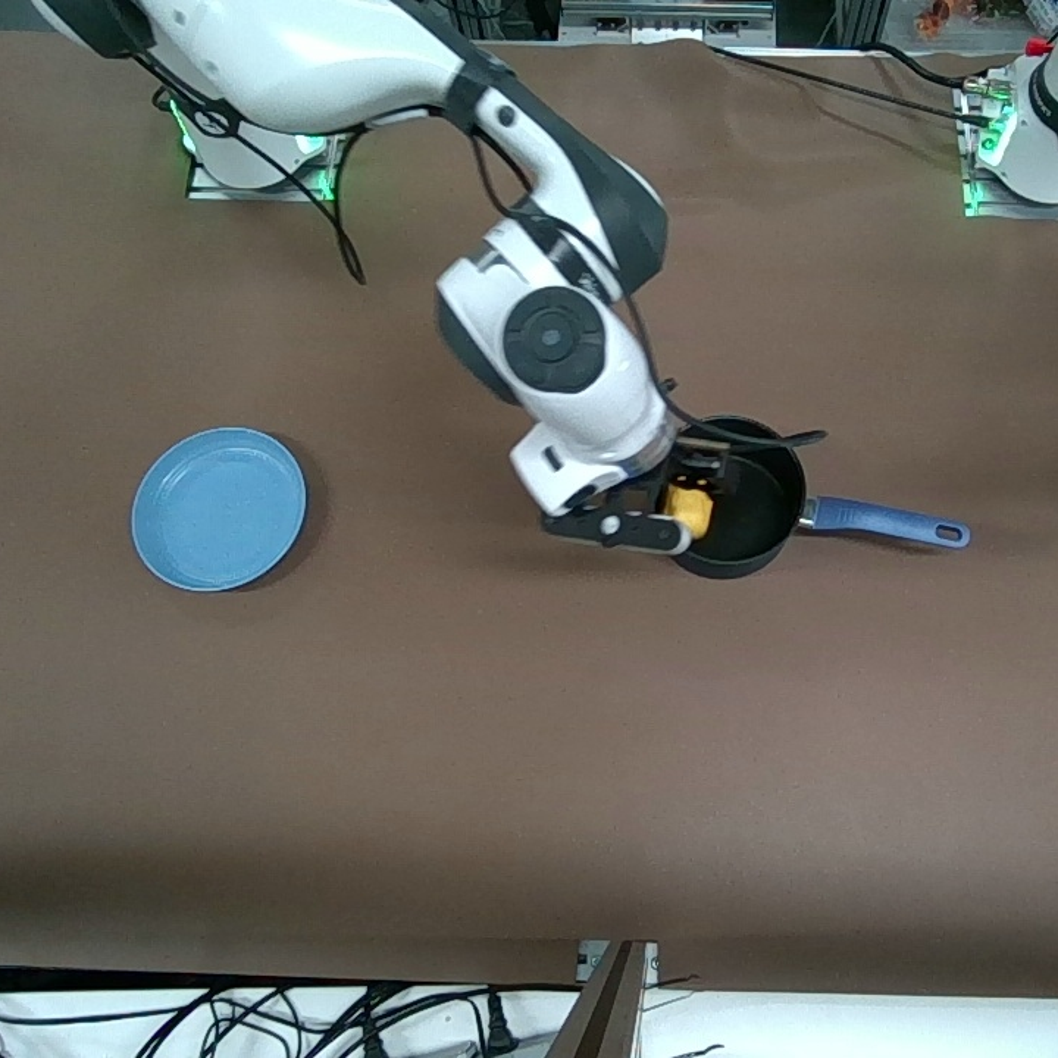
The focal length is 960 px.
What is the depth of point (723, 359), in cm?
118.2
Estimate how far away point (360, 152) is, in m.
1.283
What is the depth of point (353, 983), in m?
0.960
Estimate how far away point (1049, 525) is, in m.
1.111
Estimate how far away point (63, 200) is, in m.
1.255
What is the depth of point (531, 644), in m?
1.065
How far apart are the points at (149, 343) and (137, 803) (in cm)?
55.4
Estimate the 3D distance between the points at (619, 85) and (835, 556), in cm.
71.0
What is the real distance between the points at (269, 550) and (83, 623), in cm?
21.8
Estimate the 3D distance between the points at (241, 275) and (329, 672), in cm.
53.3
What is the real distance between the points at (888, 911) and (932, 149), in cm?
95.9
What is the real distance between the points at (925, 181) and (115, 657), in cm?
114.6
